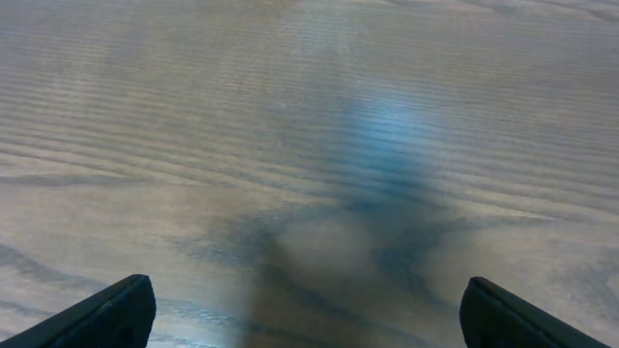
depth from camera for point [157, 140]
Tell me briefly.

Point [157, 140] sits about 22.7 cm away.

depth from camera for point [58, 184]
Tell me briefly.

Point [58, 184] sits about 21.3 cm away.

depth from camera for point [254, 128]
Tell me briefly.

Point [254, 128] sits about 23.2 cm away.

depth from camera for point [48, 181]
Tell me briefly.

Point [48, 181] sits about 21.4 cm away.

